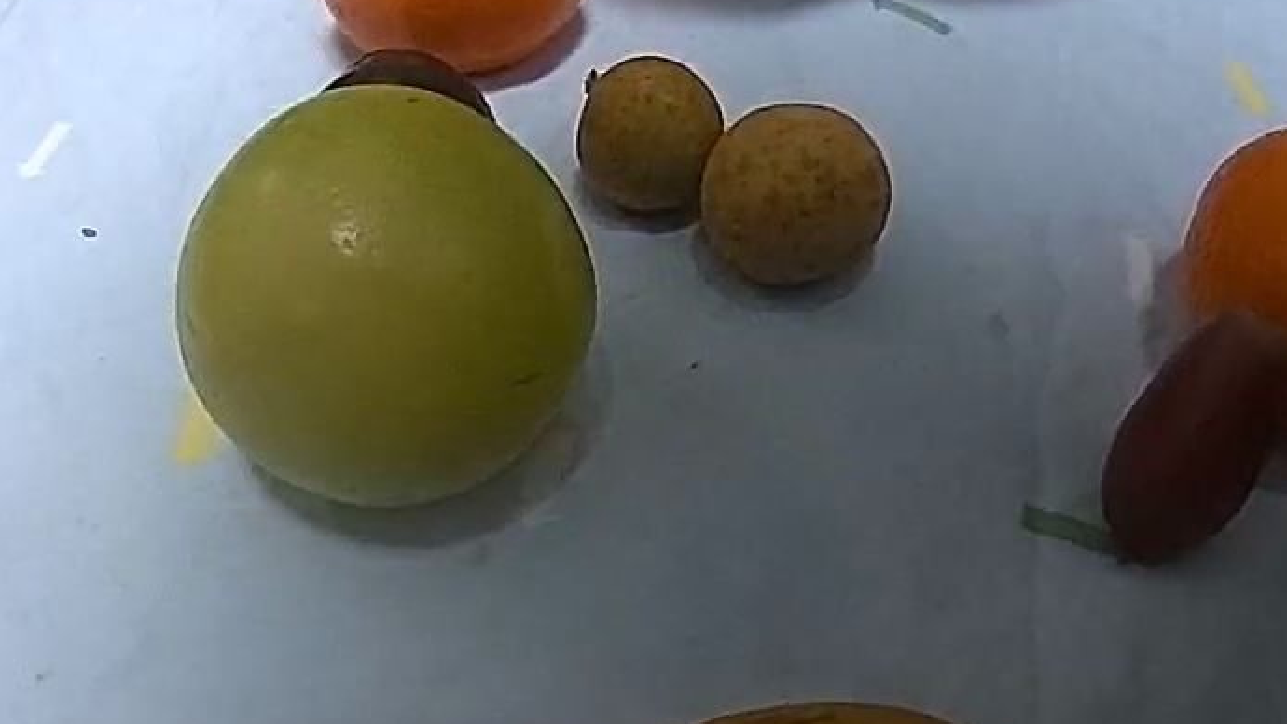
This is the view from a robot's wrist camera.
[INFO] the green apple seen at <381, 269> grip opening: 4.4 cm
